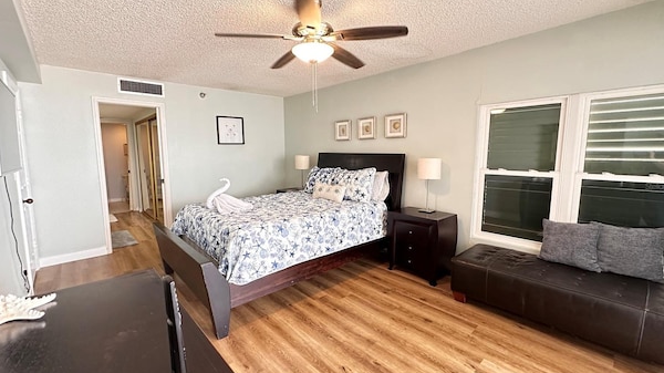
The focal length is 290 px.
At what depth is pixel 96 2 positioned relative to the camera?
201 centimetres

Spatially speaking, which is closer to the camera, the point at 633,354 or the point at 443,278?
the point at 633,354

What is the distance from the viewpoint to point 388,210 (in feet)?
11.7

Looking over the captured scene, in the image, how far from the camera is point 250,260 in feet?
7.62

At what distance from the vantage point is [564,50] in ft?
8.44

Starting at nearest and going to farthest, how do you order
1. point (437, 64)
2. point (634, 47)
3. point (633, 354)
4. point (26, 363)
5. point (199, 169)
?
point (26, 363), point (633, 354), point (634, 47), point (437, 64), point (199, 169)

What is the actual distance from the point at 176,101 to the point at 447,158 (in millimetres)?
3914

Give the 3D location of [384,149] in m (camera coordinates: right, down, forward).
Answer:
(0.73, -0.51, 4.07)

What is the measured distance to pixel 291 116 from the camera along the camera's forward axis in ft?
18.1

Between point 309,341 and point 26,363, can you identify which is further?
point 309,341

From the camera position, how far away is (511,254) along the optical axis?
2767 mm

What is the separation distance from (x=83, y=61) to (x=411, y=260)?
14.1ft

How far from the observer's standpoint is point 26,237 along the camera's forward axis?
8.84 feet

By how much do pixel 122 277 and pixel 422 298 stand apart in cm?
246

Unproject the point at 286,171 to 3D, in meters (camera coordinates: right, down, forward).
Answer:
(-0.93, -0.31, 5.82)

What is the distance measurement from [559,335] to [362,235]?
182 cm

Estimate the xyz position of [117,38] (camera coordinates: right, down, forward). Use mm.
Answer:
(-1949, -1347, 2611)

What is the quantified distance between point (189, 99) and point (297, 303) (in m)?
3.53

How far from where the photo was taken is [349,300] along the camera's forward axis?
9.14 feet

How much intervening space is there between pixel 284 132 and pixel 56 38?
11.5 feet

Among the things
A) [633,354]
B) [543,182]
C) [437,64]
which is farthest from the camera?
[437,64]

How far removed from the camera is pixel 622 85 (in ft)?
7.69
